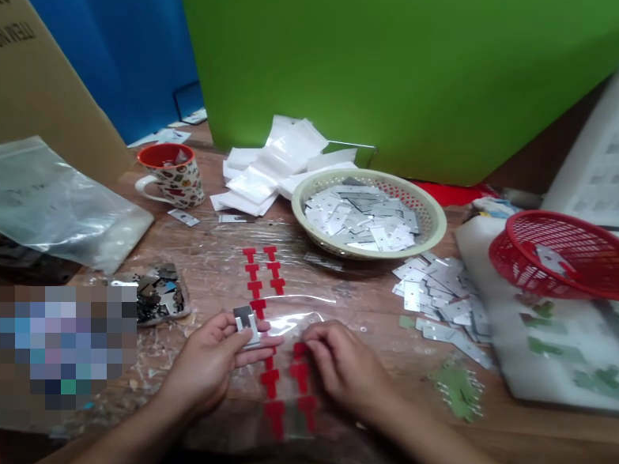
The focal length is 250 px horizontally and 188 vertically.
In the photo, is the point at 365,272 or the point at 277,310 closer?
the point at 277,310

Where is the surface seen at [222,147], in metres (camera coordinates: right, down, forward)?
(-0.191, -0.241, 0.550)

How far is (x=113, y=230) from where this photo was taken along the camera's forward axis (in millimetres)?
356

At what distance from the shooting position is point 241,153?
497 millimetres

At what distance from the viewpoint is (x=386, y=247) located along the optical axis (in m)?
0.38

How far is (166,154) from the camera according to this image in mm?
381

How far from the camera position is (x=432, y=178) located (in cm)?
58.6

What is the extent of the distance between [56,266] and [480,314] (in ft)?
1.95

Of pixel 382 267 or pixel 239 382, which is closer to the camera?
pixel 239 382

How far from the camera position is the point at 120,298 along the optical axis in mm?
269

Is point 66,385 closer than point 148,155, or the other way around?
point 66,385

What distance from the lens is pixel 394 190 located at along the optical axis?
18.52 inches

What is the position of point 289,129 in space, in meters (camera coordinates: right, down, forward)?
(-0.040, -0.254, 0.492)

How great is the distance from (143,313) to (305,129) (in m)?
0.49

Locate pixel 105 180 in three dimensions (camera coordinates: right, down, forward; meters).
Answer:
(-0.405, -0.134, 0.474)

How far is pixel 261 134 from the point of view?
1.676ft

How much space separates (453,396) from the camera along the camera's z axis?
29.3 centimetres

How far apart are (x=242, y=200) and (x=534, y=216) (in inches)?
17.04

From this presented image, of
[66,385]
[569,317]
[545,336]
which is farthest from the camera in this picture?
[569,317]

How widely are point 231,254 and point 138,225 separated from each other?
16.2cm

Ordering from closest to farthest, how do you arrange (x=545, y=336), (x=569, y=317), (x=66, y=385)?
(x=66, y=385) < (x=545, y=336) < (x=569, y=317)

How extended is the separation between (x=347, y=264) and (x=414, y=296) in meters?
0.12

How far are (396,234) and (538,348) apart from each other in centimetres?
23.7
